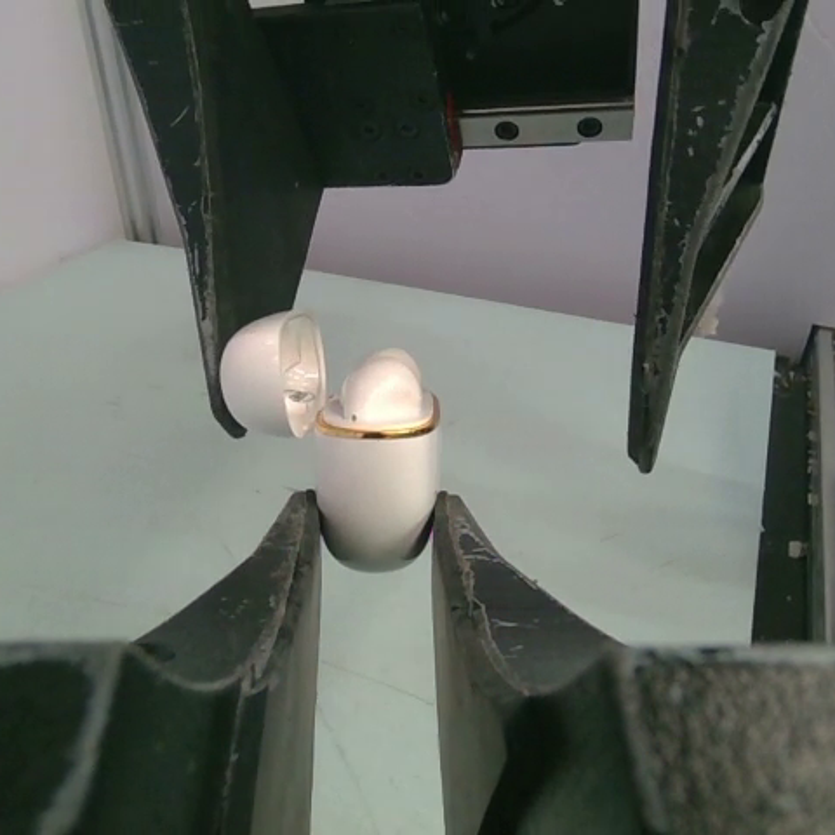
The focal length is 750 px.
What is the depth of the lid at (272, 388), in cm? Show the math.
Physical span ≈ 2.1 cm
Edge pixels: (272, 315), (272, 434)
Apparent span = 434 − 315 = 119 px
Distance from the camera = focal length × physical span / apparent span = 750 × 2.1 / 119 = 13.2 cm
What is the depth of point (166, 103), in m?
0.15
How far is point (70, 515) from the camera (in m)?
0.46
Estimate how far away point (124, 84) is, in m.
0.80
